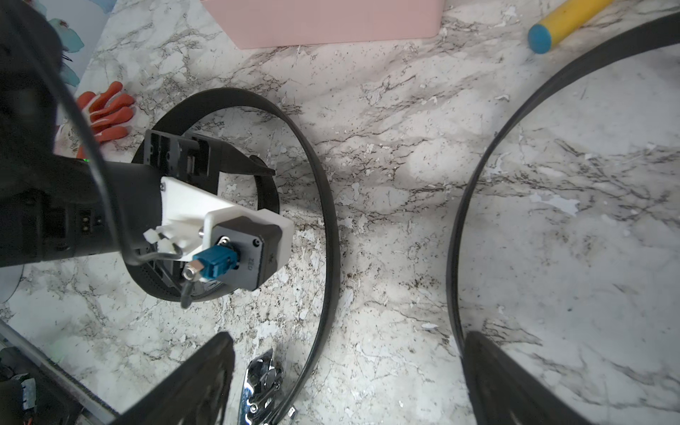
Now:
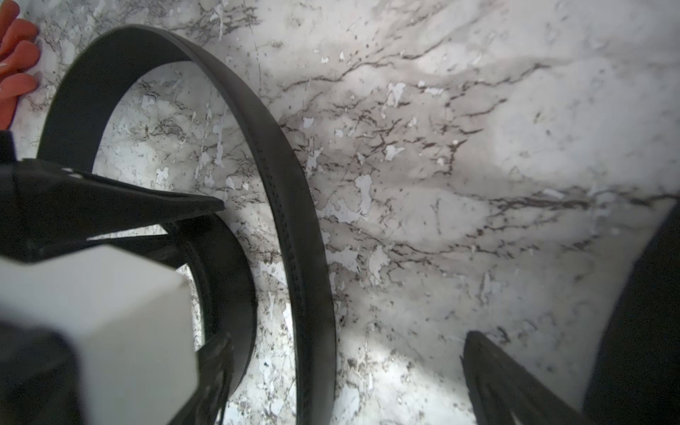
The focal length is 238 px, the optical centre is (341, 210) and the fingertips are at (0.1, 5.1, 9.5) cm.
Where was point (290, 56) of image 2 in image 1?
[319, 129]
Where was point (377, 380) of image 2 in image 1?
[362, 281]
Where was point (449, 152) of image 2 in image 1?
[393, 171]
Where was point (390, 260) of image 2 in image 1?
[368, 220]
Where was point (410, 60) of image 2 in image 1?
[376, 135]
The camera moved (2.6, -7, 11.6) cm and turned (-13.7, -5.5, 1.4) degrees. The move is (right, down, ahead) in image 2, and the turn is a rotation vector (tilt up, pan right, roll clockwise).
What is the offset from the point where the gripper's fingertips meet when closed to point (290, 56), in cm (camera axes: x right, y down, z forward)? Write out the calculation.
Same point in image 1: (319, 129)
Lens distortion: small
Without the rotation = (319, 129) rotated by (13.7, 5.5, -1.4) degrees = (338, 59)
Parallax in x = 338 - 290 = 48 px
Pixels from centre = 338 - 341 = -3 px
Depth = (focal length * move right - pixels from centre * move ahead) / parallax = (238 * 2.6 - (-3) * 11.6) / 48 = (618.8 - (-34.8)) / 48 = 653.6 / 48 = 13.6 cm
Right of the camera ~ -2.9 cm
Down from the camera ~ -8.3 cm
Offset = (right, down, depth) - fingertips = (-2.9, -8.3, 13.6) - (0.1, 5.1, 9.5) = (-3.0, -13.4, 4.1) cm
Between the fingers? no
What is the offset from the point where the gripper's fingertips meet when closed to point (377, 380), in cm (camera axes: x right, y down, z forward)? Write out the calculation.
Same point in image 1: (362, 281)
Lens distortion: small
Without the rotation = (362, 281) rotated by (13.7, 5.5, -1.4) degrees = (385, 222)
Parallax in y = 222 - 380 = -158 px
Pixels from centre = 222 - 210 = 12 px
Depth = (focal length * move down - pixels from centre * move ahead) / parallax = (238 * (-7) - 12 * 11.6) / (-158) = (-1666 - 139.2) / (-158) = -1805.2 / (-158) = 11.4 cm
Right of the camera ~ 1.7 cm
Down from the camera ~ 7.5 cm
Offset = (right, down, depth) - fingertips = (1.7, 7.5, 11.4) - (0.1, 5.1, 9.5) = (1.6, 2.4, 1.9) cm
Between the fingers? no
